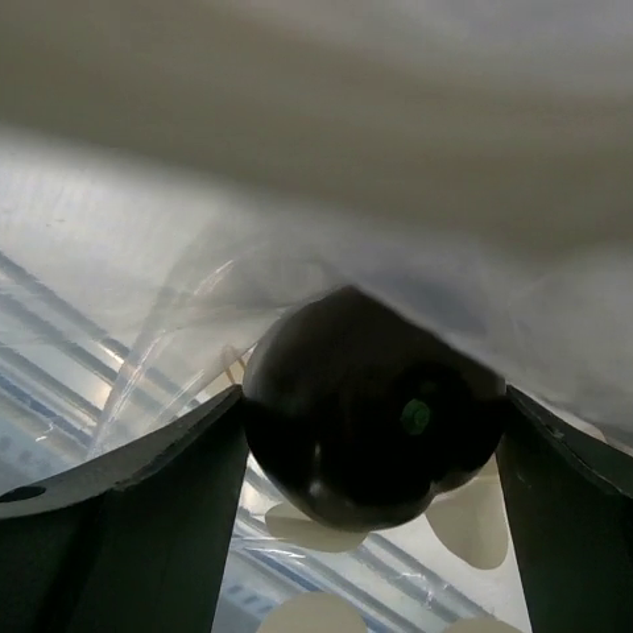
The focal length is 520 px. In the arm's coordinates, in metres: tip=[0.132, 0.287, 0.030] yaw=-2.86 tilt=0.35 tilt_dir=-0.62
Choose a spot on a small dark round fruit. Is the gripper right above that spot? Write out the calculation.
Small dark round fruit: pixel (381, 421)
Spot straight below the gripper: (370, 390)
Gap right in the picture ≈ 0.011 m
Gap up in the picture ≈ 0.023 m, after correcting for the viewing angle (in raw pixels, the point is below the landing spot)
Picture right, in the arm's axes = (cos(yaw), sin(yaw)) = (cos(-2.86), sin(-2.86)) = (-0.961, -0.278)
Picture up, in the arm's axes = (-sin(yaw), cos(yaw)) = (0.278, -0.961)
Move = gap right · picture right + gap up · picture up = 0.011 · (-0.961, -0.278) + 0.023 · (0.278, -0.961) = (-0.004, -0.025) m
Goal = tip + move = (0.132, 0.287) + (-0.004, -0.025) = (0.128, 0.262) m
Length of the move = √((-0.004)² + (-0.025)²) = 0.025 m
Lined up (within 0.02 m)? 0.025 ≥ 0.02, so no
